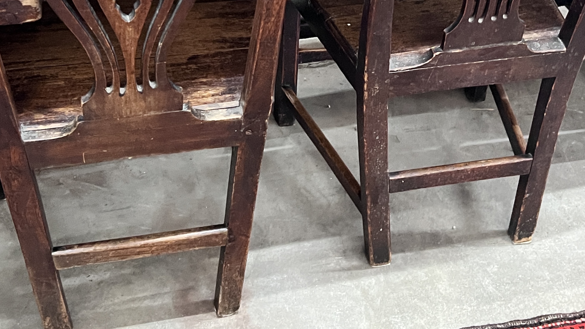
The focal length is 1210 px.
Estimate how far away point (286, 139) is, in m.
2.80
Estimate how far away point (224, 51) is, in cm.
216.8
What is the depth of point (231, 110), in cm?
206.8
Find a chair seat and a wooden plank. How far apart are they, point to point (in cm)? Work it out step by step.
Chair seat: pixel (71, 70), depth ≈ 211.6 cm
Wooden plank: pixel (140, 246), depth ≈ 218.6 cm
Difference across the image ≈ 34.0 cm
Depth difference = 218.6 - 211.6 = 7.0 cm
Straight-line distance = sqrt(difference across the image^2 + depth difference^2) = sqrt(34.0^2 + 7.0^2) = 34.7 cm
